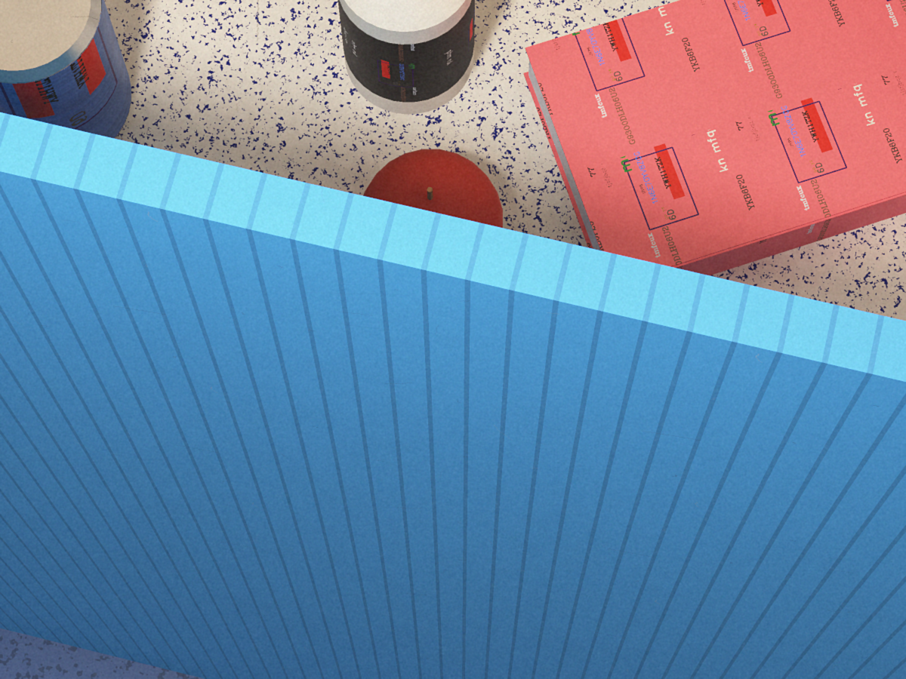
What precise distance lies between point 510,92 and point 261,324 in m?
0.330

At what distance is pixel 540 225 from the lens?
1.131 metres

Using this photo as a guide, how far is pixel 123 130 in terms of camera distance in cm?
114.7

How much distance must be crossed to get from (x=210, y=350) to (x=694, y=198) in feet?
0.957

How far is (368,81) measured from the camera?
112.6 cm

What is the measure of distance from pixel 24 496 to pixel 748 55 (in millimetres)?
469

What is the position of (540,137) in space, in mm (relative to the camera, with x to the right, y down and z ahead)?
(43, -99, 1145)

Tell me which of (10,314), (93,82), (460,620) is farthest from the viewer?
(460,620)

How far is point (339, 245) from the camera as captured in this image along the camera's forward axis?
75.8cm

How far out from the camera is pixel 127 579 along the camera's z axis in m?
1.464

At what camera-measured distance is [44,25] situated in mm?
1043

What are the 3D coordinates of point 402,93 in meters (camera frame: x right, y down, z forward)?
(-0.024, -0.118, 1.124)

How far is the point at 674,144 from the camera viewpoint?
1.111 meters

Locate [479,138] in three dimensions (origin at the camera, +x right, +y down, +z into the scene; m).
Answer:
(0.013, -0.098, 1.145)

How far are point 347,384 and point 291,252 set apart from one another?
0.475 ft

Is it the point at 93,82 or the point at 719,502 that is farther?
the point at 93,82

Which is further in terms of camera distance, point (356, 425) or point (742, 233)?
point (742, 233)

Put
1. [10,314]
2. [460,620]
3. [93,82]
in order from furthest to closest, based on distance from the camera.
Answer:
[460,620]
[93,82]
[10,314]

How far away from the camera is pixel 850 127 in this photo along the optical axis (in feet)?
3.652

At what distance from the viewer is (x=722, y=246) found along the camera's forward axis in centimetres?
109.5

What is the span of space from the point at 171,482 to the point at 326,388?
0.260m

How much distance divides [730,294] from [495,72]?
0.426 m

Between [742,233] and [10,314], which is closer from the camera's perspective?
[10,314]
